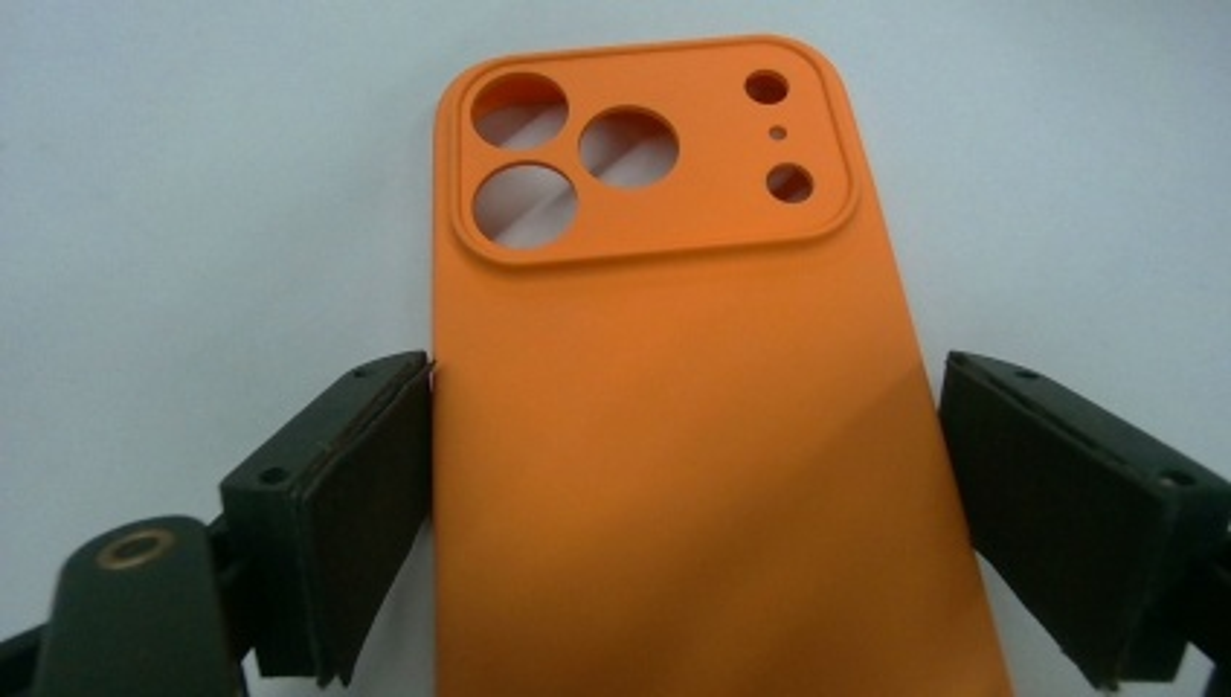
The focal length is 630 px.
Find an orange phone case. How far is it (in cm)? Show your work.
Pixel: (704, 544)
Endpoints: (439, 367), (921, 367)
Span in pixels = 921 − 439 = 482 px
Real span ≈ 6.6 cm
Depth = focal length × real span ÷ span in pixels = 630 × 6.6 ÷ 482 = 8.6 cm
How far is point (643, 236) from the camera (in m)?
0.091
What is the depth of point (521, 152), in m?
0.096
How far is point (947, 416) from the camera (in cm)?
8.5
